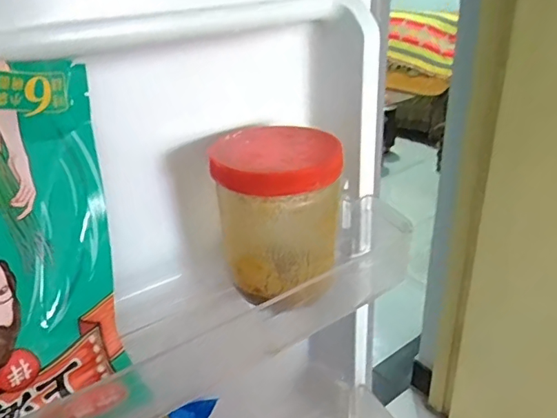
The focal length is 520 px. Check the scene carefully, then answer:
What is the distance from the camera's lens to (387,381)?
1.859 m

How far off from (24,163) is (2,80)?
43mm

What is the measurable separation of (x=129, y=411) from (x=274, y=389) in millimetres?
223

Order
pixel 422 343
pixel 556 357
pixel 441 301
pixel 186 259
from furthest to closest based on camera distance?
pixel 422 343
pixel 441 301
pixel 556 357
pixel 186 259

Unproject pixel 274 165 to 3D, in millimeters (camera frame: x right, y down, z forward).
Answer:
(-2, -25, 299)

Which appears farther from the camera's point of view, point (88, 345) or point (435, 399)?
point (435, 399)

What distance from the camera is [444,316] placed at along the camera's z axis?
5.318ft

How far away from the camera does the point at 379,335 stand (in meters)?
2.194

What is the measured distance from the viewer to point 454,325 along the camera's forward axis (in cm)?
160.1

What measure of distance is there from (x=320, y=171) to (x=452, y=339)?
4.931ft

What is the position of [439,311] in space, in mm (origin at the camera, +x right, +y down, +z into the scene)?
(504, 321, 1617)

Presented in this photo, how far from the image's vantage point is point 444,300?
5.190 ft

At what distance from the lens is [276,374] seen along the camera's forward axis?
1.562ft

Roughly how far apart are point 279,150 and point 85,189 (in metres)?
0.115

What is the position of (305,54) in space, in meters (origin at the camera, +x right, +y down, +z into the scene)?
(0.020, -0.115, 0.386)

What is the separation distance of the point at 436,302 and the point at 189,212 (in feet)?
4.590

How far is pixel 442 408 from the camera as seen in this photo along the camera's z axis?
5.768ft

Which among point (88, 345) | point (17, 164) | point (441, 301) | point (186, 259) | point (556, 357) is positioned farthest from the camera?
point (441, 301)

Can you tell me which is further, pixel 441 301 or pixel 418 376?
pixel 418 376

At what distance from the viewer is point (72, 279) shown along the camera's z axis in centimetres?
28.7

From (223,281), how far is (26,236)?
5.95 inches

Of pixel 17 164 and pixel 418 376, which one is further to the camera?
pixel 418 376

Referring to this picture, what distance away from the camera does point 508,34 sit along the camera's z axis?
1051 mm
